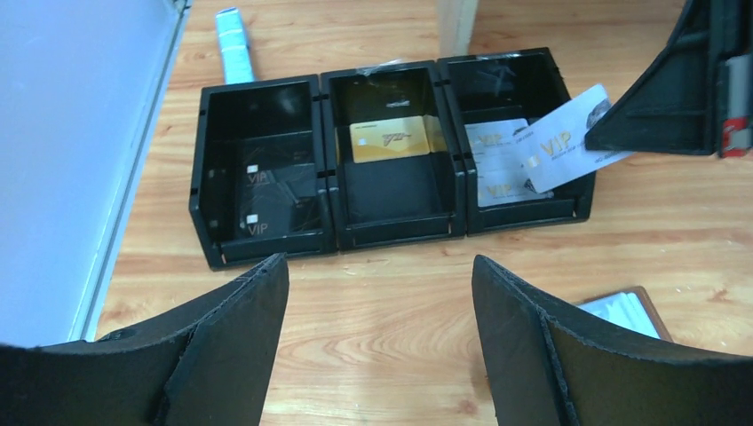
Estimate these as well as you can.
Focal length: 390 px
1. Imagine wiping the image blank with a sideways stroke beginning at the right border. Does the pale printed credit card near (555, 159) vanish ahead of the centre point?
yes
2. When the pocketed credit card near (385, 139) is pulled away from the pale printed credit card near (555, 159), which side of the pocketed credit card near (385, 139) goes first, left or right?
left
